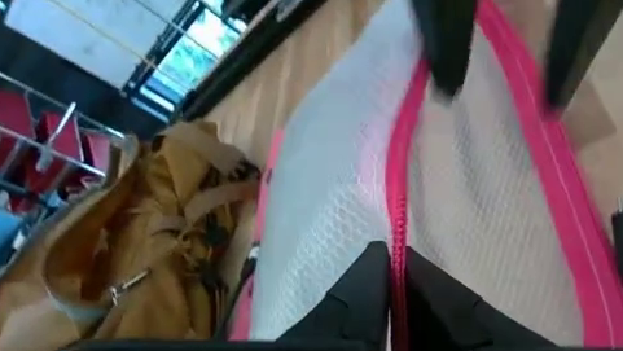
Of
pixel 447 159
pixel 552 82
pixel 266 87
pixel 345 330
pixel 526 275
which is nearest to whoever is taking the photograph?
pixel 345 330

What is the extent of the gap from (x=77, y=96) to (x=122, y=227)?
3827 millimetres

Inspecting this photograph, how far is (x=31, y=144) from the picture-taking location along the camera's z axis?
11.718 feet

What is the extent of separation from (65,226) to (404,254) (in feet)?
1.002

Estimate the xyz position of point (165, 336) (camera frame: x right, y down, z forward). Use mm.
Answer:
(-90, 100, 264)

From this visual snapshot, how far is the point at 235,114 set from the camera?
571 mm

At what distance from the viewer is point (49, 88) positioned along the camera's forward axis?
142.64 inches

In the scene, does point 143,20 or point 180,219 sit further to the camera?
point 143,20

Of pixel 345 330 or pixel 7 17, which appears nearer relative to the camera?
pixel 345 330

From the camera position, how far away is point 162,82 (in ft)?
11.914

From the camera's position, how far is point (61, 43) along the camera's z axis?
3.431 meters

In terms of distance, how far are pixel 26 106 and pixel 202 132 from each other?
393.5cm

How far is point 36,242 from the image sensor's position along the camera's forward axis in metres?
0.456

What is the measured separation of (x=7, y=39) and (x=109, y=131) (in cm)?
93.9

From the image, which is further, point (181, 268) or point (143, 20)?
point (143, 20)

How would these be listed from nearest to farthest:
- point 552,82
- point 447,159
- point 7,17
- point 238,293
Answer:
point 552,82 < point 447,159 < point 238,293 < point 7,17

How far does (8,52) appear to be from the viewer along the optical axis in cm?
344.1

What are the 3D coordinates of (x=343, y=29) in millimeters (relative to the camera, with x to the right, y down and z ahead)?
(34, -151, 437)

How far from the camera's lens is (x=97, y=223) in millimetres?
354

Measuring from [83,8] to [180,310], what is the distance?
362.1cm

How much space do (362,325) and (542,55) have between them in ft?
0.699

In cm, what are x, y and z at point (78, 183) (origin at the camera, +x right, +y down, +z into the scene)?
(-199.0, 7.2, 378.2)

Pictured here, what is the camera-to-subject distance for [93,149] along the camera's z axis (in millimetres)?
3754
